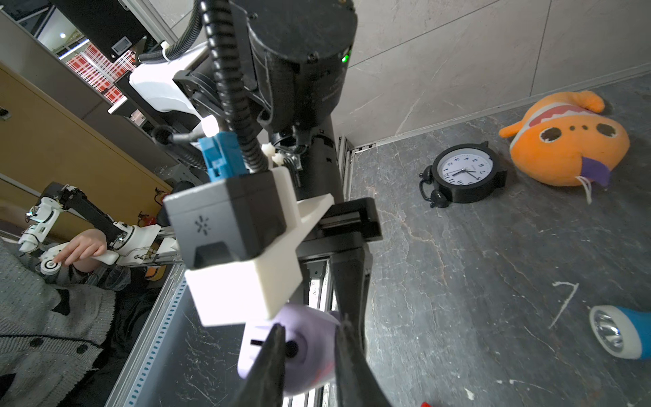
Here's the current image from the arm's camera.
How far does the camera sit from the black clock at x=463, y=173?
42.1 centimeters
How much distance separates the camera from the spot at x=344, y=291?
13.4 centimeters
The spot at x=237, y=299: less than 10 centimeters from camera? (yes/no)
yes
